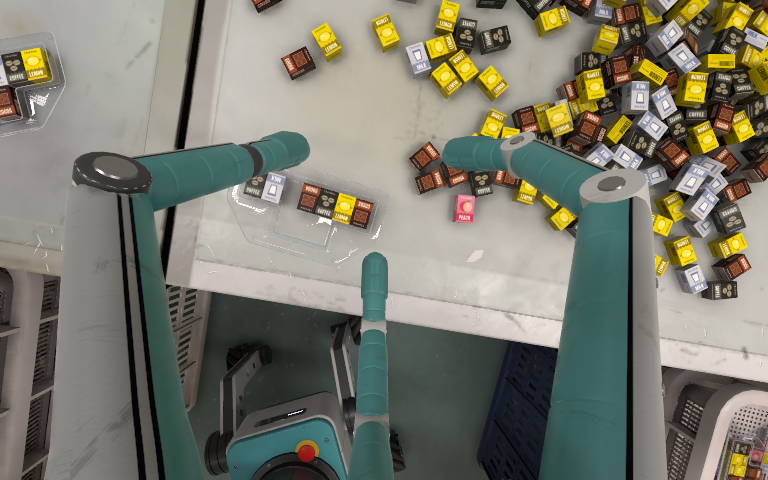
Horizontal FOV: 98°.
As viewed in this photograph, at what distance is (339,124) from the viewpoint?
318 millimetres

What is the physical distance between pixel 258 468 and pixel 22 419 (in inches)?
15.62

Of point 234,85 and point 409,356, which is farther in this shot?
point 409,356

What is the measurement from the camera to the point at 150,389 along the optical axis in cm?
4.9

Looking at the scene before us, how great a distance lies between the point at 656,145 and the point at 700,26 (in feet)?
0.415

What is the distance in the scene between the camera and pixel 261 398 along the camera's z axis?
1074 millimetres

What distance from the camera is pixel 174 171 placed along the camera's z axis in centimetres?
9.0

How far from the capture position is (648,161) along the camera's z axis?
1.096 feet

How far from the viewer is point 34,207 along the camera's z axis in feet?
1.006

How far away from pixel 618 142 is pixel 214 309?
3.599ft

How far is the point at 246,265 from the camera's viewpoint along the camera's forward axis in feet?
1.043

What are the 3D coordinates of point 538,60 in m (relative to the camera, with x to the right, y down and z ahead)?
(0.149, -0.173, 0.325)

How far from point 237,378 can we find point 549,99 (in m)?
0.867

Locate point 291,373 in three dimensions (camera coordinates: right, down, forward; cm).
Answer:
(-29.5, 42.6, 107.6)

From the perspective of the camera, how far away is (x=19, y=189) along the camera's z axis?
1.002 ft

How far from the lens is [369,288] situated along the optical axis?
185 millimetres

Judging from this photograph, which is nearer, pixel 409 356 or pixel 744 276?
pixel 744 276

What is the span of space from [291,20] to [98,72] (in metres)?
0.180

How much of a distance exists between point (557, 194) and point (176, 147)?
0.330 meters

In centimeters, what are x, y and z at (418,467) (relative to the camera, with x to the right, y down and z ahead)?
(11.3, 74.7, 110.8)

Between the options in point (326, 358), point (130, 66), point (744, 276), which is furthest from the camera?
point (326, 358)

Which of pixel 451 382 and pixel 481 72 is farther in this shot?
pixel 451 382

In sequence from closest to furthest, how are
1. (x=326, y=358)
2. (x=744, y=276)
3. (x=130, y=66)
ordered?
(x=130, y=66)
(x=744, y=276)
(x=326, y=358)
